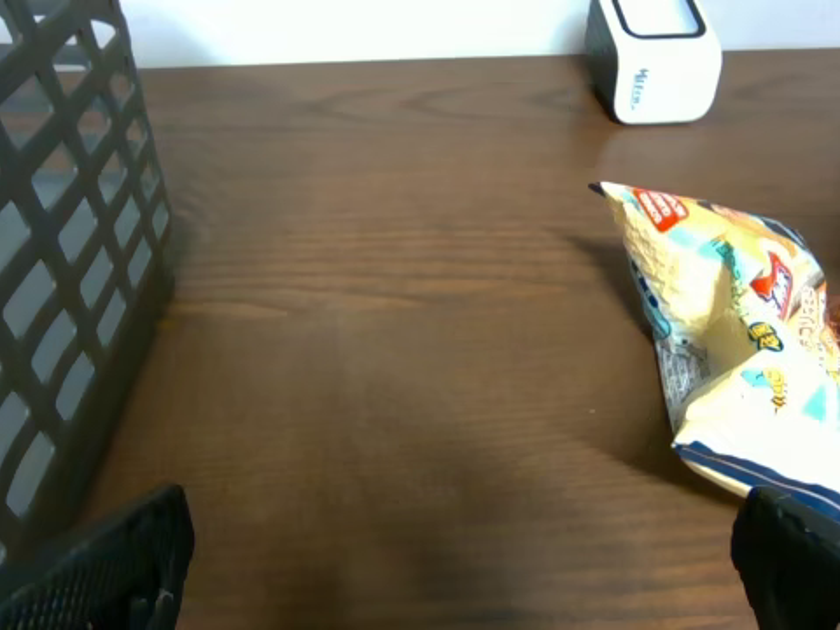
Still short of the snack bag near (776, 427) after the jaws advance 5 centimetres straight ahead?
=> Yes
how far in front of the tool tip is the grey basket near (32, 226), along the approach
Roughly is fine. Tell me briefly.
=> That'd be 10 centimetres.
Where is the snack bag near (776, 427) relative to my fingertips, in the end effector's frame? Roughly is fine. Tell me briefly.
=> Go 10 centimetres right, 4 centimetres down and 8 centimetres forward.
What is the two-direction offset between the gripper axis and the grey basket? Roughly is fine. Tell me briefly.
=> Move 13 centimetres left and 2 centimetres up.
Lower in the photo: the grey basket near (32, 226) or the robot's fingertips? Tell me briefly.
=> The robot's fingertips are lower in the photo.
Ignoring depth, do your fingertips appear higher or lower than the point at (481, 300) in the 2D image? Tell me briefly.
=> In the 2D image, the fingertips appear lower than the point at (481, 300).
